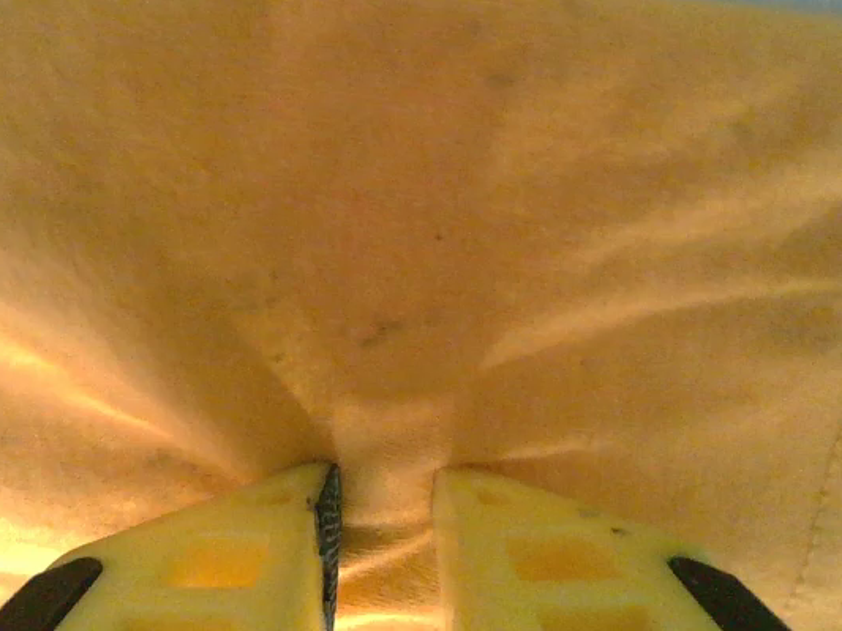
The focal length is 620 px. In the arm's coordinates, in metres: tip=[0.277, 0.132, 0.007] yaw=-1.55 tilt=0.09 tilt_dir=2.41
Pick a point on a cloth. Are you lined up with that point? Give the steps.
Cloth: pixel (244, 207)
Where the gripper would land: (386, 493)
Gap right in the picture: about -0.016 m
Gap up in the picture: about 0.046 m
Picture right, in the arm's axes = (cos(yaw), sin(yaw)) = (cos(-1.55), sin(-1.55)) = (0.021, -1.000)
Picture up, in the arm's axes = (-sin(yaw), cos(yaw)) = (1.000, 0.021)
Move = gap right * picture right + gap up * picture up = -0.016 * (0.021, -1.000) + 0.046 * (1.000, 0.021) = (0.046, 0.017) m
Goal = tip + move = (0.277, 0.132) + (0.046, 0.017) = (0.323, 0.149) m
Length of the move = sqrt(0.046^2 + 0.017^2) = 0.049 m
Lined up (within 0.02 m)? 0.049 >= 0.02, so no
